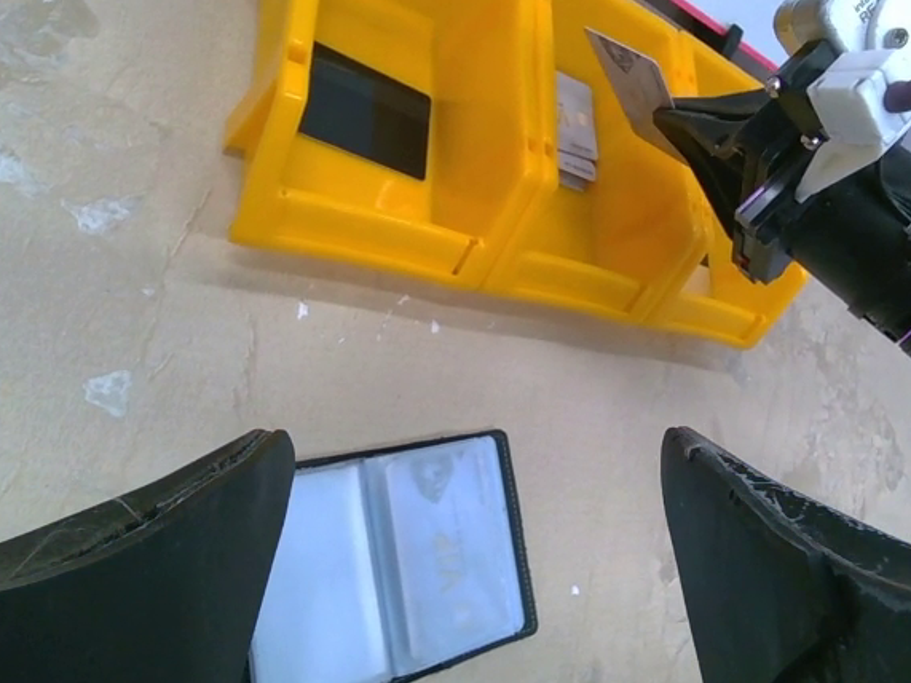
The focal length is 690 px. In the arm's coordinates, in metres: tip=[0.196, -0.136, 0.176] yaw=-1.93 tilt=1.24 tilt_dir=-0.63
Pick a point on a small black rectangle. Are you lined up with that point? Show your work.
Small black rectangle: pixel (366, 115)
Going straight down, the gripper lands at: (228, 494)
Error right in the picture ≈ 0.041 m
Error up in the picture ≈ 0.190 m
Picture right, in the arm's axes = (cos(yaw), sin(yaw)) = (cos(-1.93), sin(-1.93)) = (-0.352, -0.936)
Picture up, in the arm's axes = (-sin(yaw), cos(yaw)) = (0.936, -0.352)
Move = error right × picture right + error up × picture up = 0.041 × (-0.352, -0.936) + 0.190 × (0.936, -0.352) = (0.163, -0.105) m
Goal = tip + move = (0.196, -0.136) + (0.163, -0.105) = (0.359, -0.241) m
Length of the move = √(0.163² + (-0.105)²) = 0.194 m
Lined up (within 0.02 m)? 0.194 ≥ 0.02, so no
